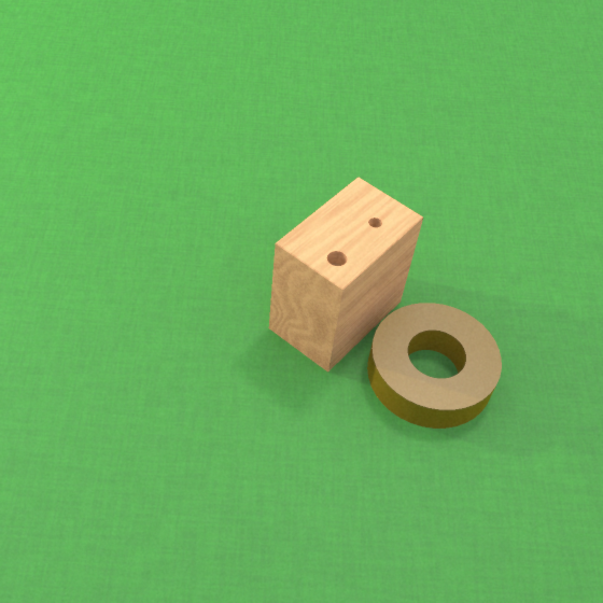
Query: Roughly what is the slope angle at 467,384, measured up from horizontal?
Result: 0°.
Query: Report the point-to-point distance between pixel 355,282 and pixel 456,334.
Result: 8 centimeters.
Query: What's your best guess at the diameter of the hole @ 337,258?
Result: 1 centimeter.
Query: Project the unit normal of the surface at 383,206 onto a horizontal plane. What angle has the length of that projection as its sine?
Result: 0°.
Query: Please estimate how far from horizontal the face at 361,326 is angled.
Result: 90°.
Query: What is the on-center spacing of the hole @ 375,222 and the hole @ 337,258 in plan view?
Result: 3 centimeters.
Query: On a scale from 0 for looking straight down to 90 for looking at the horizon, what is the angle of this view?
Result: 39°.
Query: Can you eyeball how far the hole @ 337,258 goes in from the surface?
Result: 1 centimeter.
